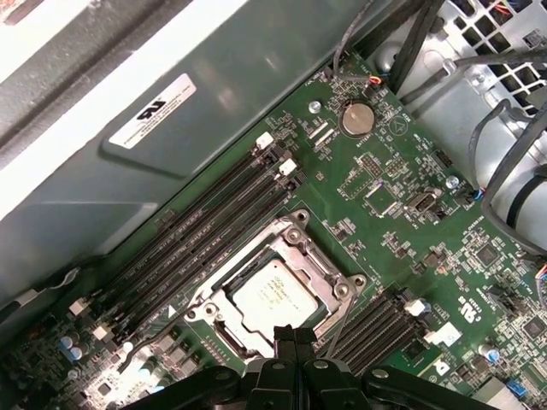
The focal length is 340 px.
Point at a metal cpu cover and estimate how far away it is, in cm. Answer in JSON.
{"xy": [278, 281], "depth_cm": 20.9}
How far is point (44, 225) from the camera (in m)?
0.117
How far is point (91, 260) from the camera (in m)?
0.209
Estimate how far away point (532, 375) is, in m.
0.222
